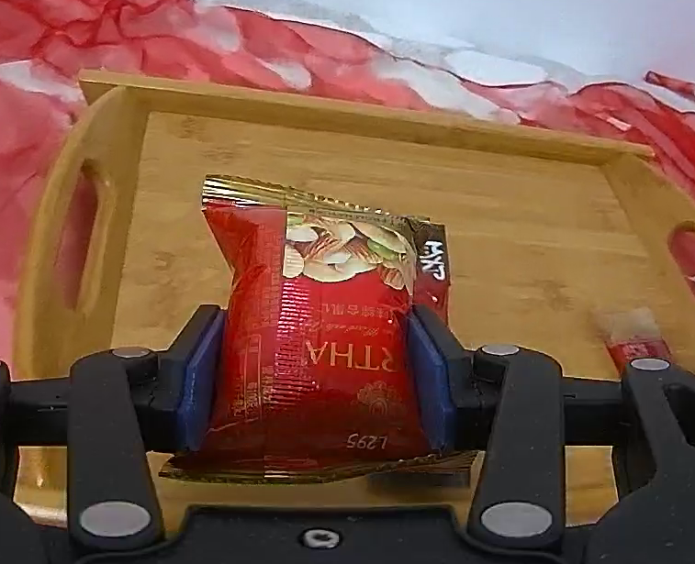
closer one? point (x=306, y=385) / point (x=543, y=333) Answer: point (x=306, y=385)
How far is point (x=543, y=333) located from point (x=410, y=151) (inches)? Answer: 5.6 in
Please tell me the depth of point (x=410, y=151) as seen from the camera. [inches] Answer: 16.1 in
